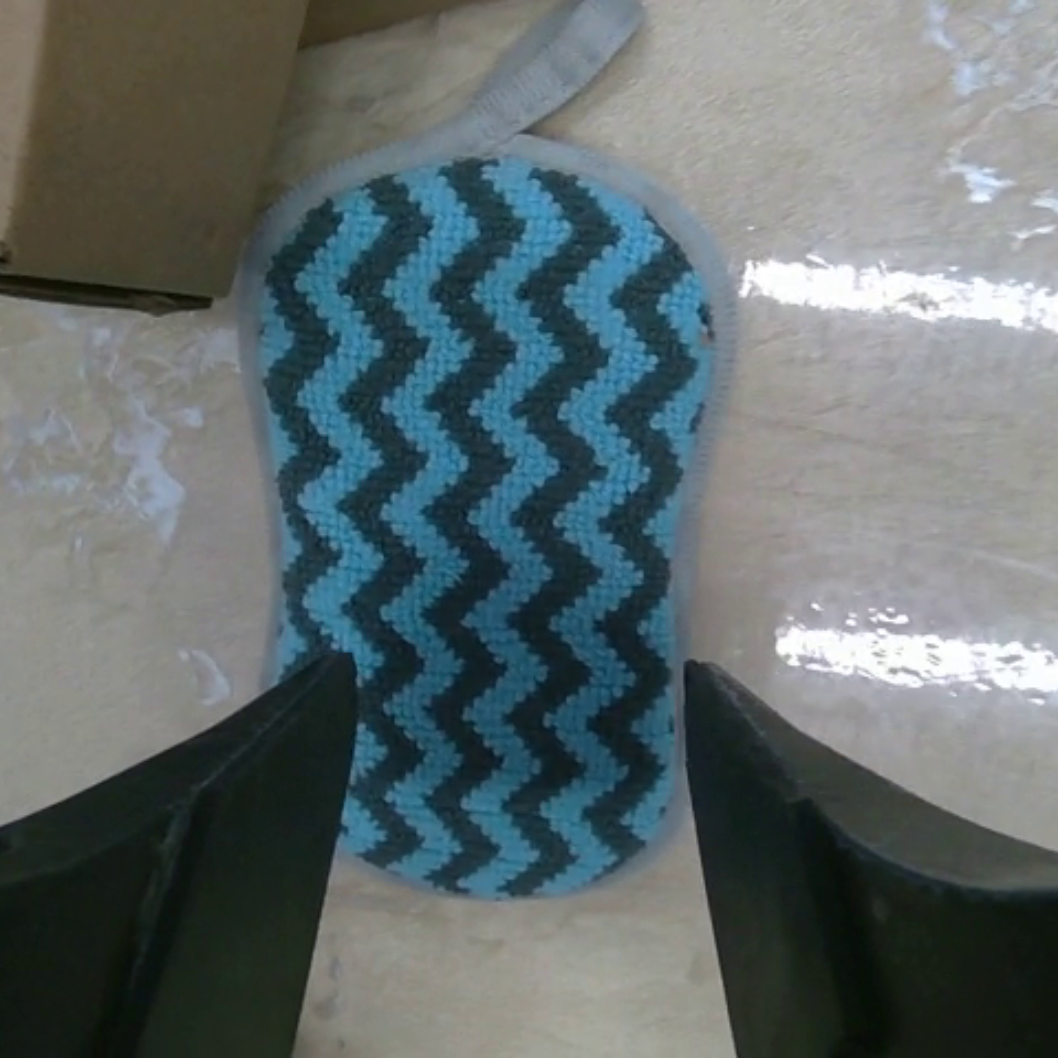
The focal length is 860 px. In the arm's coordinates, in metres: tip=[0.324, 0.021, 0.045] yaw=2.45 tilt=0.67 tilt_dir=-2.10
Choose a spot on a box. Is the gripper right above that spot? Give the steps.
Box: pixel (49, 148)
Going straight down, the gripper lands at: (529, 654)
Offset right in the image: about -0.043 m
Offset up in the image: about 0.075 m
Image right, in the arm's axes = (cos(yaw), sin(yaw)) = (cos(2.45), sin(2.45)) = (-0.770, 0.638)
Image up, in the arm's axes = (-sin(yaw), cos(yaw)) = (-0.638, -0.770)
Move = offset right * image right + offset up * image up = -0.043 * (-0.770, 0.638) + 0.075 * (-0.638, -0.770) = (-0.015, -0.085) m
Target = tip + move = (0.324, 0.021) + (-0.015, -0.085) = (0.309, -0.064) m
Length of the move = sqrt((-0.015)^2 + (-0.085)^2) = 0.086 m
Lined up (within 0.02 m)? 0.086 >= 0.02, so no
